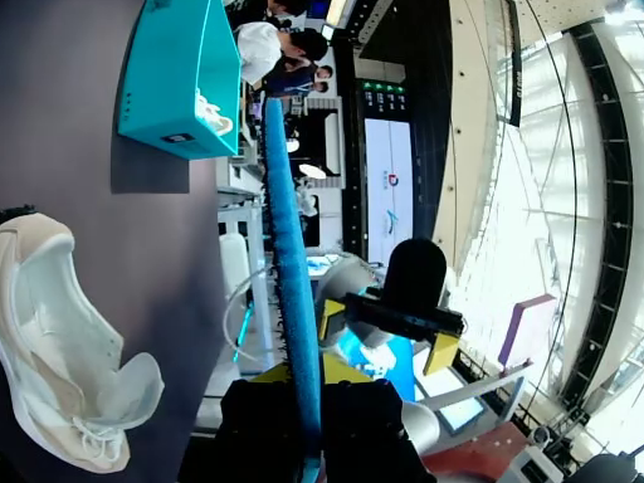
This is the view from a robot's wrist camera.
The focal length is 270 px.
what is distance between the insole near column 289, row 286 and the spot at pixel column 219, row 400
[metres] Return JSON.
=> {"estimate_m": 2.12}
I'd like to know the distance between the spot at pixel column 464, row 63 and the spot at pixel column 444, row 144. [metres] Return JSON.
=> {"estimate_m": 2.21}
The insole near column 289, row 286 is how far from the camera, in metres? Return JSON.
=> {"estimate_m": 0.06}
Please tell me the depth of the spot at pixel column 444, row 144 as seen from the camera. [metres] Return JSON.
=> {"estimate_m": 5.86}
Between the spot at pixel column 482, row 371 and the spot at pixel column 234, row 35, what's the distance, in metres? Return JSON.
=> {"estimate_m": 5.87}
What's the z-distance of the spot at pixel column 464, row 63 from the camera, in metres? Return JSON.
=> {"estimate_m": 4.56}
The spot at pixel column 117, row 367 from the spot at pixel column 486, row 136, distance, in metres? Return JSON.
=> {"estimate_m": 6.75}
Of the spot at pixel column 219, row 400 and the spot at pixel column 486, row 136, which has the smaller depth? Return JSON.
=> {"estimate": "spot at pixel column 219, row 400"}
